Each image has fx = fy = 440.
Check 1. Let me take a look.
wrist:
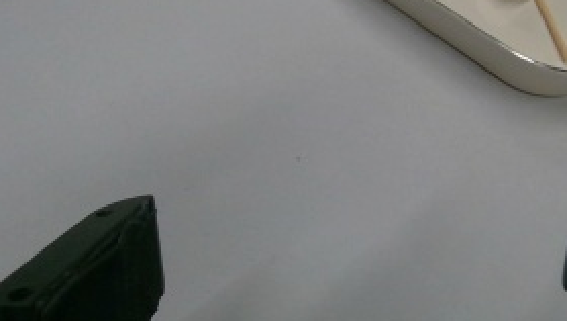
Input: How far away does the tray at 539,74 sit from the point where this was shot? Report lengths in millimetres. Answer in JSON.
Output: {"result_mm": 160}
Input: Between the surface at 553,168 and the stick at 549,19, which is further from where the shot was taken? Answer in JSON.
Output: {"result": "stick at 549,19"}
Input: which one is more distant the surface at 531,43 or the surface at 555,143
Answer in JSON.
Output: {"result": "surface at 531,43"}
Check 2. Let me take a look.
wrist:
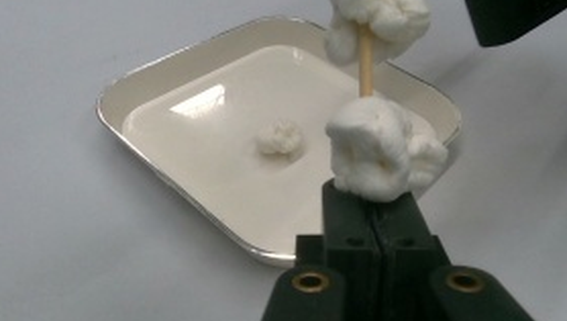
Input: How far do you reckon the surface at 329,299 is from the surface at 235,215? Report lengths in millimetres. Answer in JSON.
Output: {"result_mm": 138}
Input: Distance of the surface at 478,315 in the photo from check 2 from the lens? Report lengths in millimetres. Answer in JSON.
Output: {"result_mm": 60}
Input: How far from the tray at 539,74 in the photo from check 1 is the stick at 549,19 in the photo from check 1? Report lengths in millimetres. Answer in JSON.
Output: {"result_mm": 58}
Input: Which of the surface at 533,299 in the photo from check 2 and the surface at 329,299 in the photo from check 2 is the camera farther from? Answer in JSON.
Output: {"result": "surface at 533,299 in the photo from check 2"}
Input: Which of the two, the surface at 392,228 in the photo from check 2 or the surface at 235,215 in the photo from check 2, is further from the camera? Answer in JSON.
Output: {"result": "surface at 235,215 in the photo from check 2"}
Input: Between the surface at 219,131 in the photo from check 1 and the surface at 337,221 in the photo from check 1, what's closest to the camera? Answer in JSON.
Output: {"result": "surface at 337,221 in the photo from check 1"}
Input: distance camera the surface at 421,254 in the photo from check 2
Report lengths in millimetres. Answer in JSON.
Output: {"result_mm": 76}
